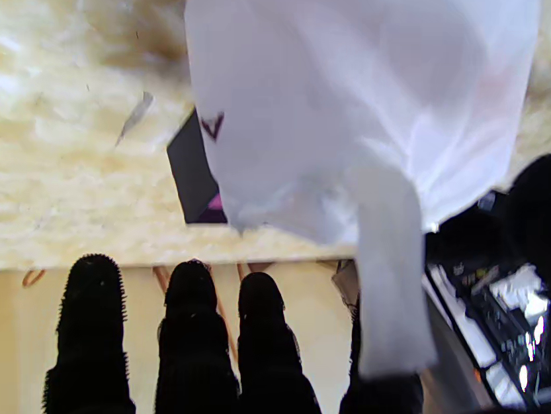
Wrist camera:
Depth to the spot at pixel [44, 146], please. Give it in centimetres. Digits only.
26.8
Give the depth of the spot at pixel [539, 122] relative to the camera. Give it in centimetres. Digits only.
52.7
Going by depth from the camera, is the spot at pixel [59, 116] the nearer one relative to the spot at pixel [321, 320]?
Yes.
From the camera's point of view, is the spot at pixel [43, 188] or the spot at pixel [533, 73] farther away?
spot at pixel [533, 73]
